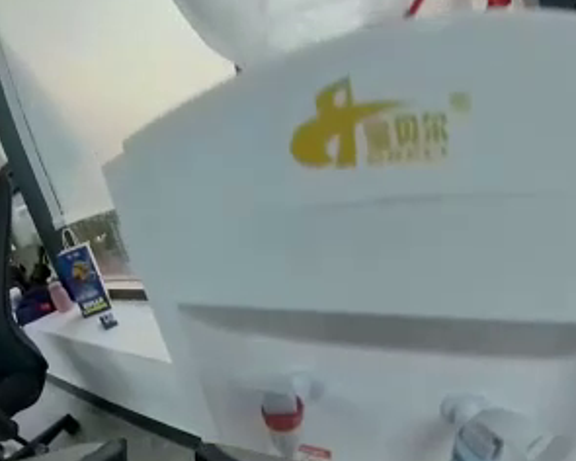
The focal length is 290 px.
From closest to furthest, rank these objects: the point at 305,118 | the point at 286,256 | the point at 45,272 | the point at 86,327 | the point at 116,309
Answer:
the point at 305,118 < the point at 286,256 < the point at 86,327 < the point at 116,309 < the point at 45,272

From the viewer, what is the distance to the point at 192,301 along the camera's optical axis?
16.5cm

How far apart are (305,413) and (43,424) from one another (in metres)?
1.33

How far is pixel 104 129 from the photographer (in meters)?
0.88

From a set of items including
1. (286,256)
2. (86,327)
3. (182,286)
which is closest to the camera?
(286,256)

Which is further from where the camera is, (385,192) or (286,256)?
(286,256)

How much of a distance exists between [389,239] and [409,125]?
0.04 meters

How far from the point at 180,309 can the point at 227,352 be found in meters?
0.04

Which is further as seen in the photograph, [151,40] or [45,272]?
[45,272]

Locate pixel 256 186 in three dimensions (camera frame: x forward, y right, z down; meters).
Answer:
(0.128, -0.012, -0.018)

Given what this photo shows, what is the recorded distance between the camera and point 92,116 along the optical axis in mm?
868

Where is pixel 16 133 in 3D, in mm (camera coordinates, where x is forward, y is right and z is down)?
(911, -1068, -497)

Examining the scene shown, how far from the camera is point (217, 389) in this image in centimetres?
19.5

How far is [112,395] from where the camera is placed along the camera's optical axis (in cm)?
82.8

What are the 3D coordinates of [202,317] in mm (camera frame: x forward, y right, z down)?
(170, -50, 52)

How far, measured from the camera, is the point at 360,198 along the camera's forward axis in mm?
118

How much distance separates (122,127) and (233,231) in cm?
93.4

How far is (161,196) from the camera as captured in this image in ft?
0.47

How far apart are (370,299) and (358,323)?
0.052 ft

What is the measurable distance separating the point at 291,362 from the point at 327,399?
3.9 cm

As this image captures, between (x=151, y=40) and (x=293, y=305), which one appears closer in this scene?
(x=293, y=305)

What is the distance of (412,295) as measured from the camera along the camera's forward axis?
125 millimetres

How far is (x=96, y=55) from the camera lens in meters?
0.78
